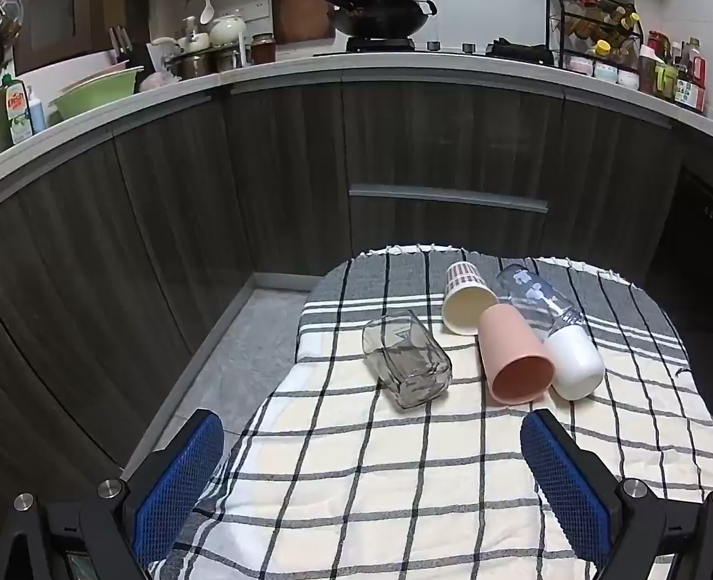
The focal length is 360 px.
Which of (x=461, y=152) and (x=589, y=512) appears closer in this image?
(x=589, y=512)

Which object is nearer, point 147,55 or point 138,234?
point 138,234

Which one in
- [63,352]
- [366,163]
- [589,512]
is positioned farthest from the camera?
[366,163]

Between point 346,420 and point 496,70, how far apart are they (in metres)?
0.857

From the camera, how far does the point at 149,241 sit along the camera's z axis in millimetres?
768

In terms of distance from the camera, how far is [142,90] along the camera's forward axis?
0.993m

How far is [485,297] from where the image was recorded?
1.382 ft

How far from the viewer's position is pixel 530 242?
39.55 inches

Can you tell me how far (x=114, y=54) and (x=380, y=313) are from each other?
4.452 ft

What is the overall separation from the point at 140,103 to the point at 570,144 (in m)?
1.074

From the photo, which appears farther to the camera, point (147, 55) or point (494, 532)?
point (147, 55)

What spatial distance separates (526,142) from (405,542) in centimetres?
94.8

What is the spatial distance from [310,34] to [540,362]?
59.05 inches

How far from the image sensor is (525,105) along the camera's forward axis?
30.72 inches

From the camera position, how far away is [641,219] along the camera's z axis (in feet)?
2.758

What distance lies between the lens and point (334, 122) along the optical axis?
936 mm

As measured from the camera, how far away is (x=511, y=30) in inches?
41.58

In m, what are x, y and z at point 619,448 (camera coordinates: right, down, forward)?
(0.283, 0.168, 0.287)

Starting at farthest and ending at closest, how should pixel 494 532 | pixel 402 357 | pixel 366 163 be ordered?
1. pixel 366 163
2. pixel 402 357
3. pixel 494 532

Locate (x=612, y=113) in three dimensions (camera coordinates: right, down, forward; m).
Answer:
(0.676, -0.489, 0.706)

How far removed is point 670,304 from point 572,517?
110.5cm

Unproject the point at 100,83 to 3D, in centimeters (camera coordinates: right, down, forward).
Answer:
(-73.9, -60.2, 71.9)

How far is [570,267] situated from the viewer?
56.2cm
